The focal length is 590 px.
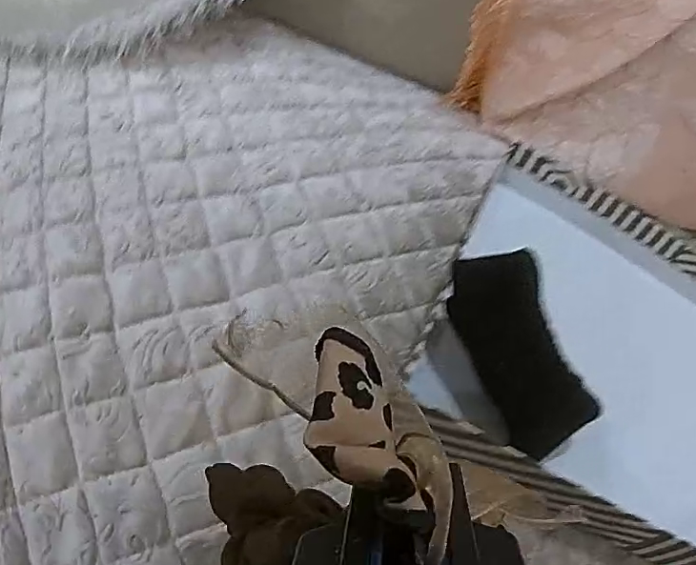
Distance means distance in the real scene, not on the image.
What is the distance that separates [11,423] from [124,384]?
0.056 m

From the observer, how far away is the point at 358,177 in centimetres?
37.6

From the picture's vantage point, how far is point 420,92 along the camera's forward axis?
19.01 inches

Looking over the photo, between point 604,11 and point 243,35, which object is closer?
point 604,11

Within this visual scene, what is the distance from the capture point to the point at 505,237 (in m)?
0.373

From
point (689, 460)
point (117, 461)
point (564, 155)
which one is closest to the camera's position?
point (117, 461)

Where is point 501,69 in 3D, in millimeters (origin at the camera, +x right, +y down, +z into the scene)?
(120, -174, 442)

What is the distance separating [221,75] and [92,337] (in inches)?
9.19

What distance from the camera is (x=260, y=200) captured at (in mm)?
343

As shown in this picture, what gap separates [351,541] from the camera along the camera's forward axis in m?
0.083

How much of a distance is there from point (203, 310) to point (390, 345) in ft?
0.316

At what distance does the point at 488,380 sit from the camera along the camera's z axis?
26.4cm

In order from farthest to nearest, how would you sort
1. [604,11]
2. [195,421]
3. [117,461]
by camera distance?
1. [604,11]
2. [195,421]
3. [117,461]

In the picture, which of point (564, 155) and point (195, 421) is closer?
point (195, 421)

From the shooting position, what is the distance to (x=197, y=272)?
0.298 meters

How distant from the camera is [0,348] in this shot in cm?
23.9

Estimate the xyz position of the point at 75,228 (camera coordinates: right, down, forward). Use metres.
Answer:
(-0.147, -0.032, 0.294)

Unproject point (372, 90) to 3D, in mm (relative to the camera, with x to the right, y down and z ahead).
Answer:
(17, -156, 460)

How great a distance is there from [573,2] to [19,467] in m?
0.431

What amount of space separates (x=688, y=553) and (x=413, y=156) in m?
0.303

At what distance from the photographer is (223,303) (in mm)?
291

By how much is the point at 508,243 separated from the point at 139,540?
279 mm

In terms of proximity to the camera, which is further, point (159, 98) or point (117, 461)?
point (159, 98)
